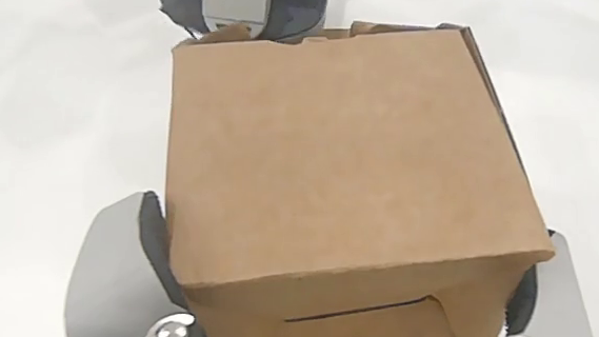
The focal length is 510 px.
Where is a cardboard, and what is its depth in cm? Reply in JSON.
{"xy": [355, 215], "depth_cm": 10.4}
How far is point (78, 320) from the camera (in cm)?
8.5
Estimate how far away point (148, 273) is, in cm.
8.9
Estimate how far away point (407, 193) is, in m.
0.11
